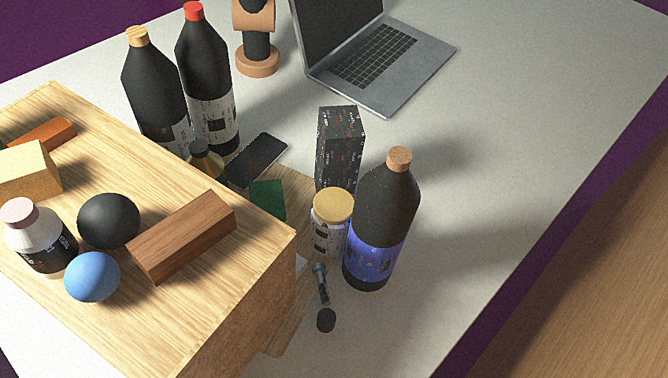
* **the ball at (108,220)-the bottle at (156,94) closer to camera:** the ball
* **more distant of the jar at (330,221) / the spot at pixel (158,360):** the jar at (330,221)
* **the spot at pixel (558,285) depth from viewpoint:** 1120 mm
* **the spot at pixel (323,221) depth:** 716 mm
